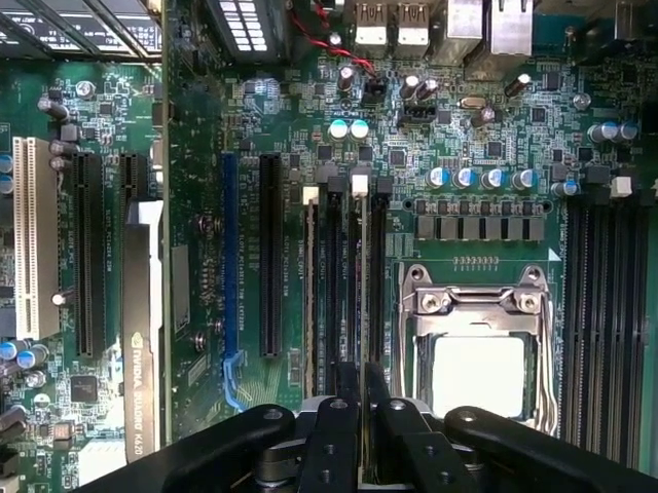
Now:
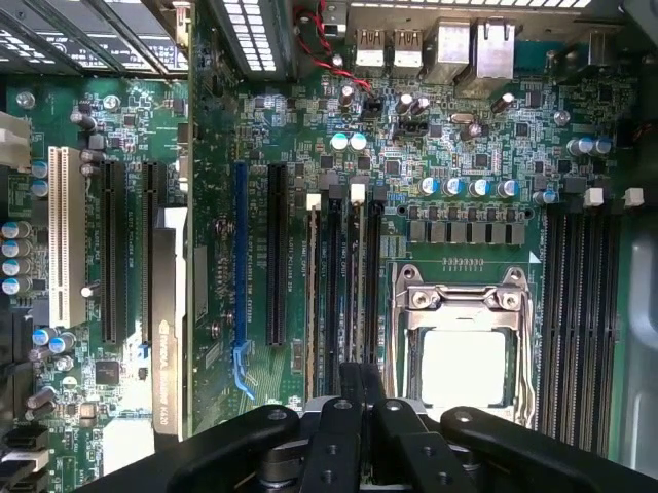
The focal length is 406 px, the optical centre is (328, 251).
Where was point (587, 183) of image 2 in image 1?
[610, 172]
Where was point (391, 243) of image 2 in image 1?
[396, 241]
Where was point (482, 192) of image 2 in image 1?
[497, 183]
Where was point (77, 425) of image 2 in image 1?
[51, 448]
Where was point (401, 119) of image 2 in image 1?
[406, 104]
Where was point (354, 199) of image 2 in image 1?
[355, 192]
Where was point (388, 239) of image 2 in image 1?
[393, 237]
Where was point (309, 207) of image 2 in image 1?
[306, 202]
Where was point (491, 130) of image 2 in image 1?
[505, 116]
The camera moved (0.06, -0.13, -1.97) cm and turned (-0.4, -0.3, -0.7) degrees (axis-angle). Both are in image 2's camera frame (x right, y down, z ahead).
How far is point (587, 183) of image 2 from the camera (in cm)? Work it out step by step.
In image 1: (610, 172)
Lens distortion: small
Without the rotation = (610, 172) rotated by (0.4, 0.3, 0.7) degrees = (615, 172)
Shift in x = 615 − 587 = 28 px
Pixels from centre = 615 − 328 = 287 px
Depth = (focal length × move right − pixels from centre × move ahead) ÷ shift = (406 × 0.06 − 287 × (-1.97)) ÷ 28 = (24.36 − (-565.39)) ÷ 28 = 589.75 ÷ 28 = 21.1 cm
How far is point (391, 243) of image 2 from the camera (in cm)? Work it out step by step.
In image 1: (396, 241)
Lens distortion: small
Without the rotation = (396, 241) rotated by (0.4, 0.3, 0.7) degrees = (398, 239)
Shift in x = 398 − 391 = 7 px, too small to triangulate
Depth by eye ≈ 20.8 cm
